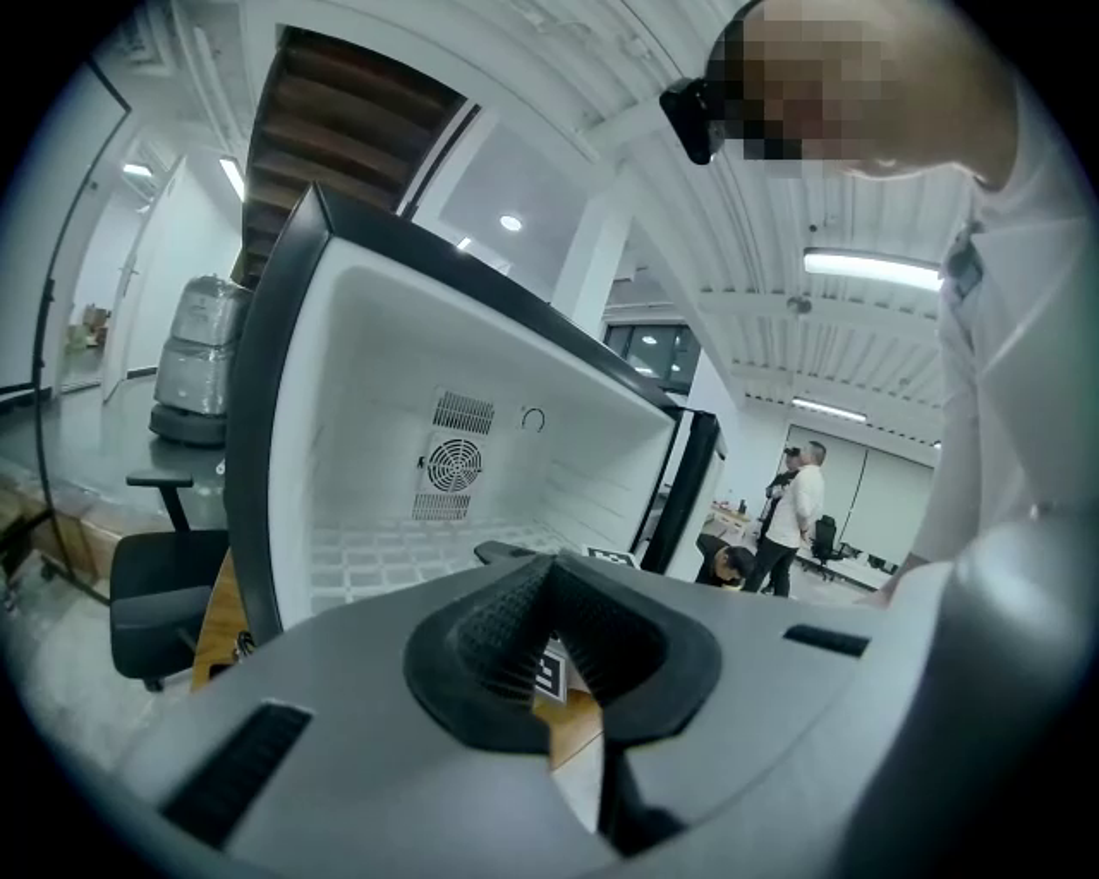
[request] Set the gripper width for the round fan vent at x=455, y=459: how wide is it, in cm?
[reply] 8.3
